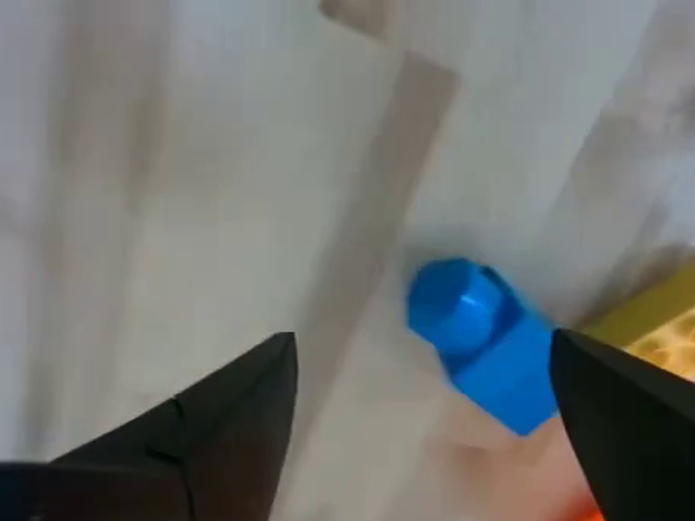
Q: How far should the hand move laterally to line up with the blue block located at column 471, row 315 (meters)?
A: right 0.014
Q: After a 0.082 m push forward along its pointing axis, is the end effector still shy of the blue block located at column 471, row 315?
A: No.
